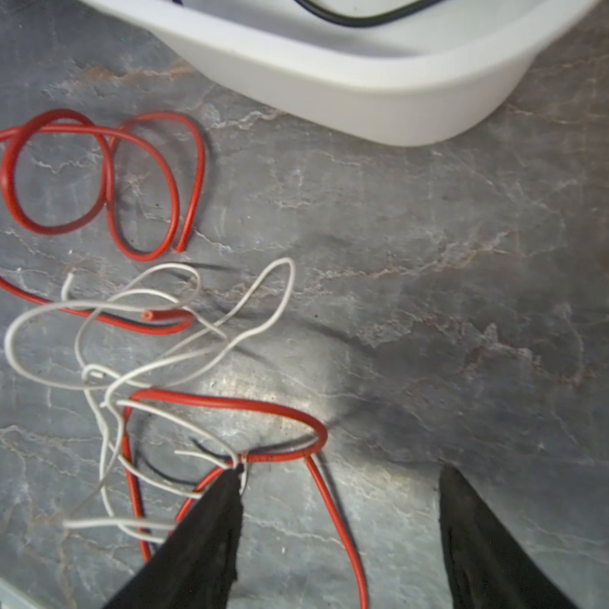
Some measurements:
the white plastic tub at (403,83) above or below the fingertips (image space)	above
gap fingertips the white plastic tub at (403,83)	9 centimeters
